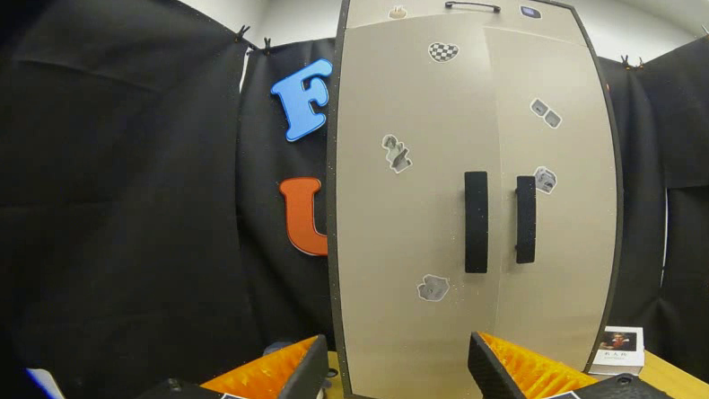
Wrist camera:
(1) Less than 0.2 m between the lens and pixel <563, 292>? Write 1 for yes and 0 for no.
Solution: 0
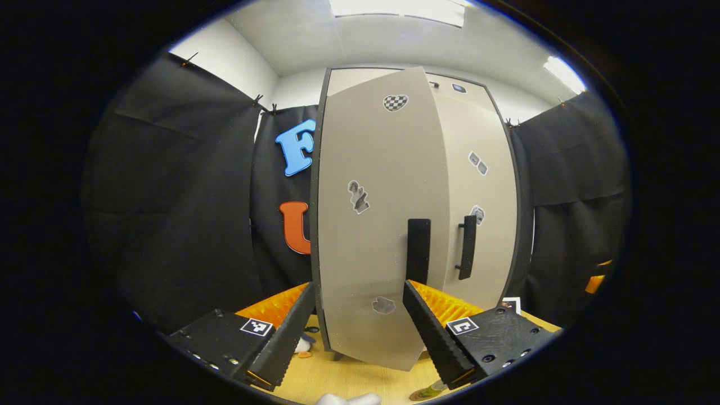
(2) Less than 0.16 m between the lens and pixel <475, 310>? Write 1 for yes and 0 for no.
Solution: 1
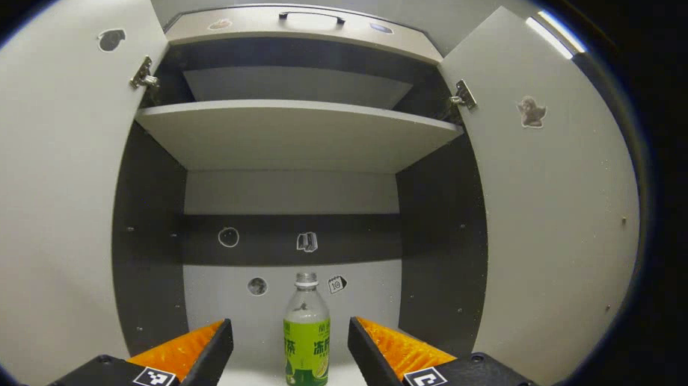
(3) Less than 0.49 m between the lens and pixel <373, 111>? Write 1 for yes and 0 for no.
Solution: 1
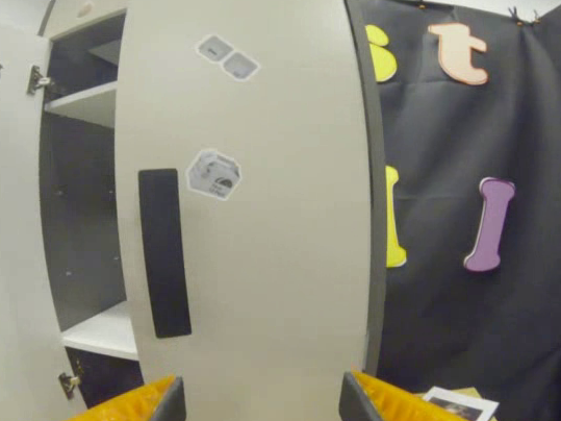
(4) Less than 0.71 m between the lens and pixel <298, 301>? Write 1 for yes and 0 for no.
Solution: 1
